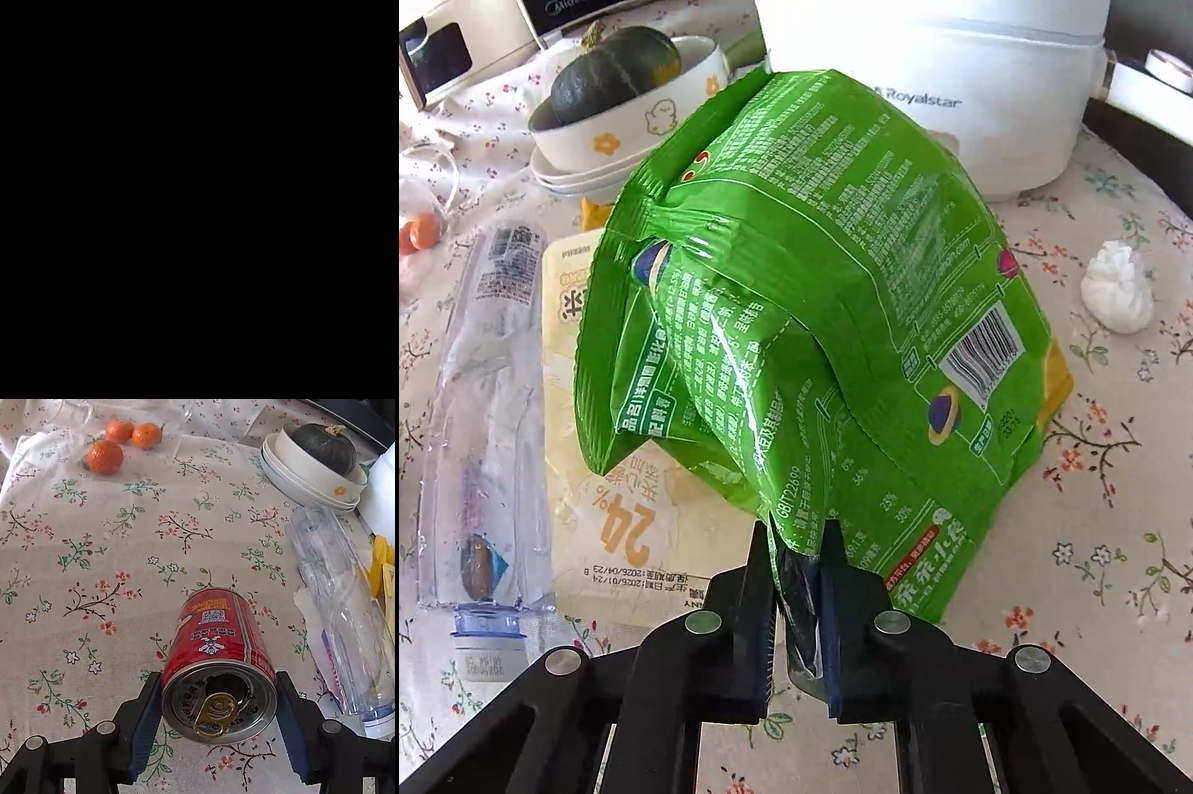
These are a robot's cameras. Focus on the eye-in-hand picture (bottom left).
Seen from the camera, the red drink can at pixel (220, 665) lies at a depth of 9 cm.
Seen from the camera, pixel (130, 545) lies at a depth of 21 cm.
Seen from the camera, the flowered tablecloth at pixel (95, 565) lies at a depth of 19 cm.
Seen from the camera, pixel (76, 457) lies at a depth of 25 cm.
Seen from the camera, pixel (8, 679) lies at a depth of 13 cm.
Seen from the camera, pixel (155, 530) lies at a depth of 23 cm.
